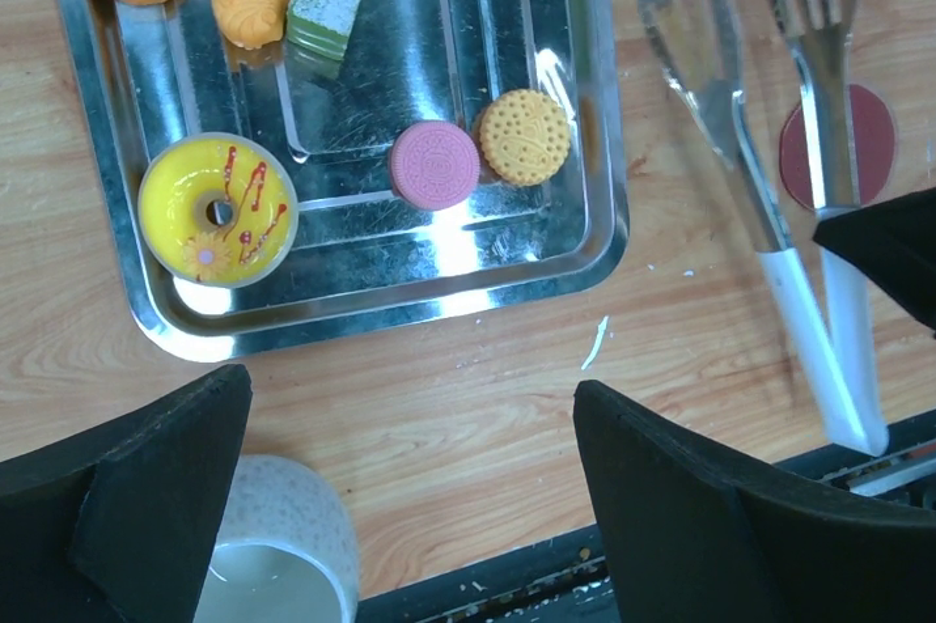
- If you cut the picture in two and binned the half without the red disc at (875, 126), which half, right or left, did you bin?
(A) left (B) right
- (A)
- From the camera's view, the red disc is not on which side of the pink cake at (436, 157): left or right?
(A) right (B) left
- (B)
- Which horizontal direction in the camera image points from the off-white mug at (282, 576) toward the pink cake: right or left?
(A) left (B) right
- (B)
- The off-white mug would fall on which page of a book spread, right or left, if the image is printed mirrored?
(A) left (B) right
- (B)
